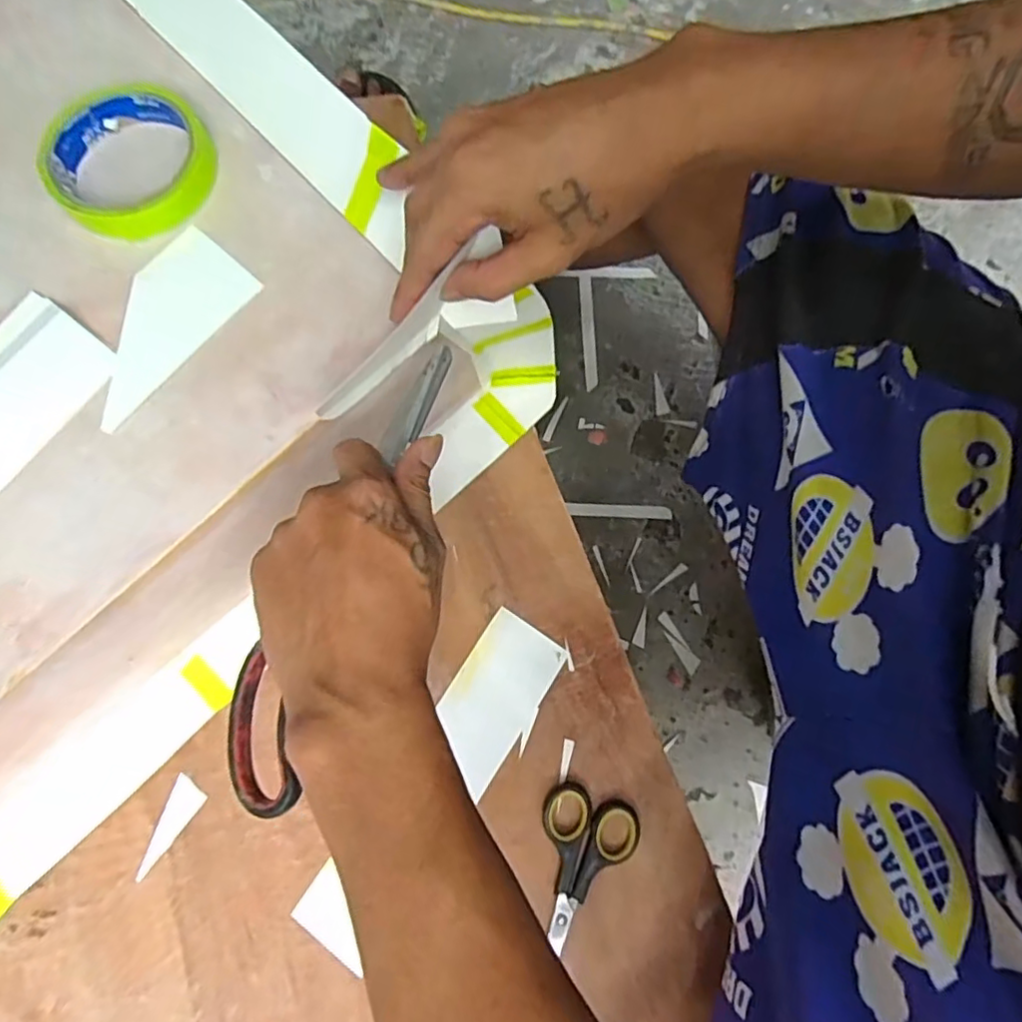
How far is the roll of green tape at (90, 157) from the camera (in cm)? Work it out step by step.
Edge pixels: (36, 162), (218, 162)
Physical size ≈ 10.3 cm
Apparent size = 218 − 36 = 182 px
Focal length ≈ 610 px
Distance = focal length × physical size / apparent size = 610 × 10.3 / 182 = 34.5 cm
